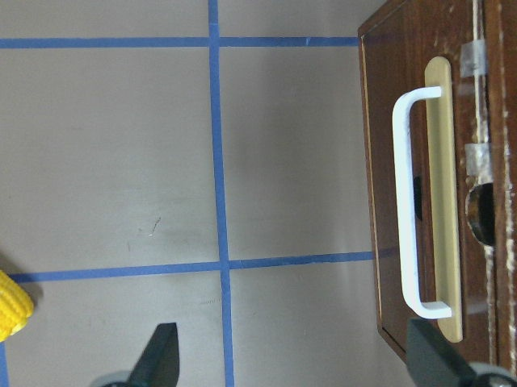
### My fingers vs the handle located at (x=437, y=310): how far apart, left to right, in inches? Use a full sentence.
The left/right gap between the gripper fingers and the handle located at (x=437, y=310) measures 4.6 in right.

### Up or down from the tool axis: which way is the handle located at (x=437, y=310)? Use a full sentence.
In the tool frame, pointing straight at the handle located at (x=437, y=310) requires the gripper to move down.

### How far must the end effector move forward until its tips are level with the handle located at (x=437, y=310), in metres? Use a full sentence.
In the gripper's forward direction, the gap from the tips to the handle located at (x=437, y=310) measures 0.112 m.

